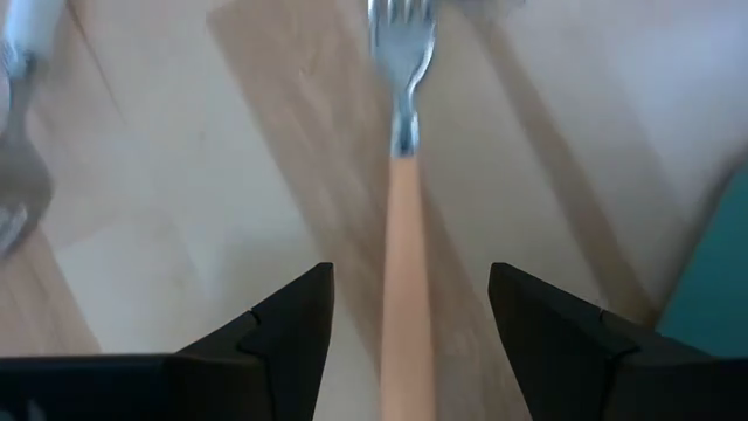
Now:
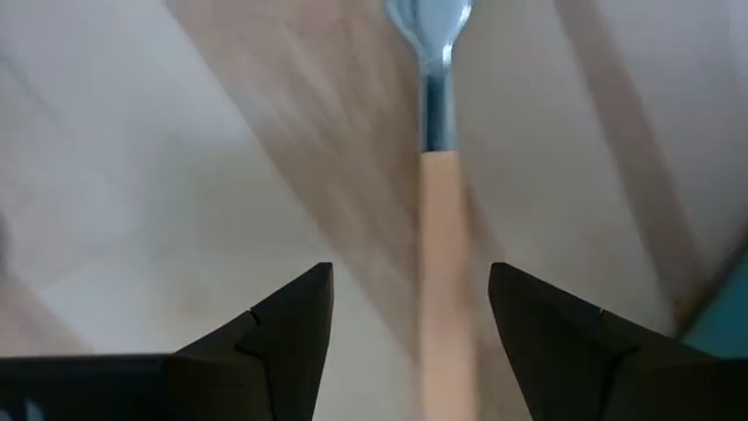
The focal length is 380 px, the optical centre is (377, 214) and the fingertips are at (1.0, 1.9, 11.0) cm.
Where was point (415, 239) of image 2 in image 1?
[382, 234]
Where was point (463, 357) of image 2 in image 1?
[424, 360]
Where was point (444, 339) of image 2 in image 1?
[405, 340]
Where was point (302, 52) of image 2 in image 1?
[310, 84]
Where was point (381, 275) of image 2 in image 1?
[352, 268]
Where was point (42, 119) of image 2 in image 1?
[108, 109]
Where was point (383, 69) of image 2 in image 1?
[367, 101]
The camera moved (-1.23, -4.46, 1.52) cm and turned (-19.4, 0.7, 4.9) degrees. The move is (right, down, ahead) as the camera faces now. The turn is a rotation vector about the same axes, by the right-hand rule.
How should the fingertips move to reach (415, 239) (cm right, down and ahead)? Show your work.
Same point in image 1: (382, 234)
Lens distortion: small
Without the rotation = (382, 234) rotated by (19.4, -0.7, -4.9) degrees = (373, 102)
Parallax in y = 102 - 239 = -137 px
Pixels from centre = 102 - 214 = -112 px
Depth = (focal length · move down - pixels from centre · move ahead) / parallax = (380 · (-4.46) - (-112) · 1.52) / (-137) = (-1694.8 - (-170.24)) / (-137) = -1524.56 / (-137) = 11.1 cm
Right of the camera = (x - centre x) · depth / focal length = (415 - 377) · 11.1 / 380 = 1.1 cm
Down from the camera = (y - centre y) · depth / focal length = (239 - 214) · 11.1 / 380 = 0.7 cm
From the fingertips = (right, down, depth) - fingertips = (1.1, 0.7, 11.1) - (1.0, 1.9, 11.0) = (0.1, -1.2, 0.1) cm
Between the fingers? maybe
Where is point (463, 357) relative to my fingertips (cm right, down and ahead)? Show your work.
Same point in image 1: (424, 360)
Lens distortion: small
Without the rotation = (424, 360) rotated by (19.4, -0.7, -4.9) degrees = (423, 221)
Parallax in y = 221 - 357 = -136 px
Pixels from centre = 221 - 214 = 7 px
Depth = (focal length · move down - pixels from centre · move ahead) / parallax = (380 · (-4.46) - 7 · 1.52) / (-136) = (-1694.8 - 10.64) / (-136) = -1705.44 / (-136) = 12.5 cm
Right of the camera = (x - centre x) · depth / focal length = (463 - 377) · 12.5 / 380 = 2.8 cm
Down from the camera = (y - centre y) · depth / focal length = (357 - 214) · 12.5 / 380 = 4.7 cm
From the fingertips = (right, down, depth) - fingertips = (2.8, 4.7, 12.5) - (1.0, 1.9, 11.0) = (1.8, 2.8, 1.5) cm
Between the fingers? no
